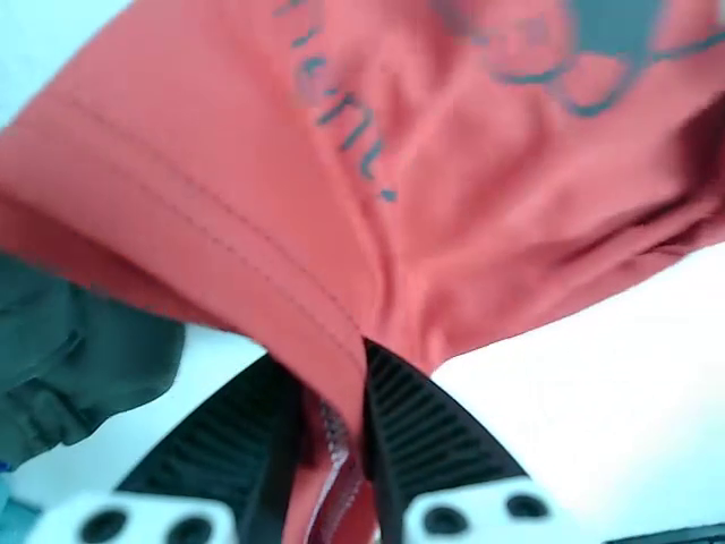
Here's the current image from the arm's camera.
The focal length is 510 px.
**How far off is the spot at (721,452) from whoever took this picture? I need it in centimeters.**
The depth is 24.8 cm.

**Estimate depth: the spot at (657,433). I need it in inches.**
Close to 9.4 in.

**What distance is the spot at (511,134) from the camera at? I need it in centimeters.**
It's roughly 16.3 cm from the lens.

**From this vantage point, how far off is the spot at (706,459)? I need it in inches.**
9.8 in, roughly.

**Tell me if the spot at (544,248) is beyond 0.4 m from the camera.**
no

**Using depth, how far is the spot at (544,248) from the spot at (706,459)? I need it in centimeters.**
Around 16.2 cm, point to point.

